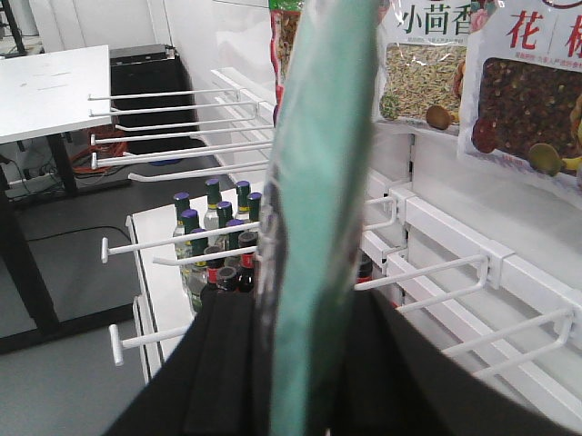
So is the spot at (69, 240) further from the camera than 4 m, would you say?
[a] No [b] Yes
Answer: a
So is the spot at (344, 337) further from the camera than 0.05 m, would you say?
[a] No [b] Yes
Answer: b
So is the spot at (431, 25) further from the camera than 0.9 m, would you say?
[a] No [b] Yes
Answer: a
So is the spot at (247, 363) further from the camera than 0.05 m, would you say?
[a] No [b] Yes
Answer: b
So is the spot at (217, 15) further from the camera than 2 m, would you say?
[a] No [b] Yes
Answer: a
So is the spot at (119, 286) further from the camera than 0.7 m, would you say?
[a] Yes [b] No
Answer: a
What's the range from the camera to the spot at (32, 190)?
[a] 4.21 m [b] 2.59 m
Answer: b
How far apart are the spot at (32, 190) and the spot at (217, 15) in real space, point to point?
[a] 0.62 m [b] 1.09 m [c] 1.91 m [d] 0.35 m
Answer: c
